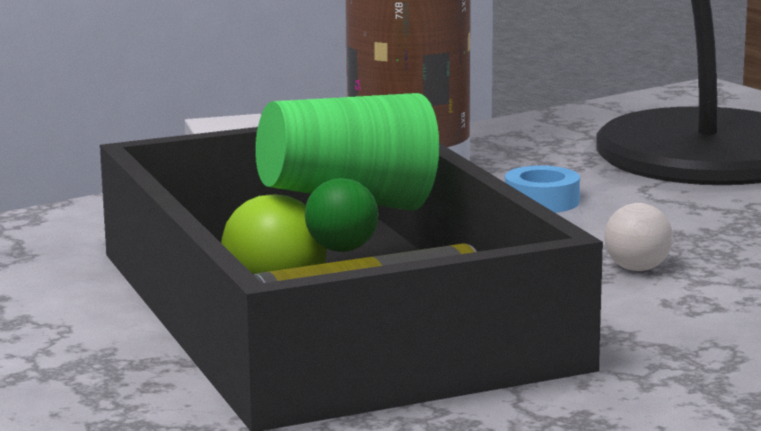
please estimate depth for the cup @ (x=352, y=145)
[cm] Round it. 107cm.
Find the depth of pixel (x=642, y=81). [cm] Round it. 496cm.
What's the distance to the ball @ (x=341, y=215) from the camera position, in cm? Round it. 104cm.
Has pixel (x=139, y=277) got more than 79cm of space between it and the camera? Yes.
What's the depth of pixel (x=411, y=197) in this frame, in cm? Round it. 109cm.
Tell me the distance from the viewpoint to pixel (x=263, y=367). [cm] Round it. 92cm.
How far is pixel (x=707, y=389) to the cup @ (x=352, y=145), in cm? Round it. 25cm.
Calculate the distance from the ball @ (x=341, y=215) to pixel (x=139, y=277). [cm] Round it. 15cm.
